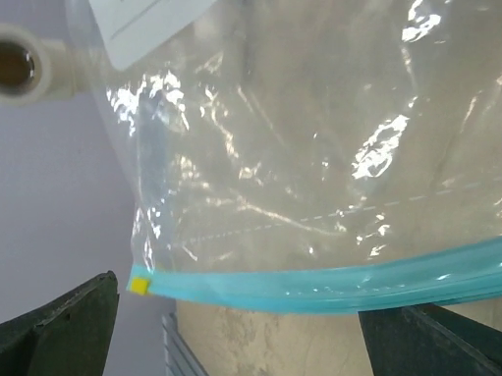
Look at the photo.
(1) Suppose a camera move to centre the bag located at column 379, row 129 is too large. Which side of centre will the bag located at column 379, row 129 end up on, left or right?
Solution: Left.
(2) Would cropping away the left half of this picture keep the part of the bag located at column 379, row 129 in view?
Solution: Yes.
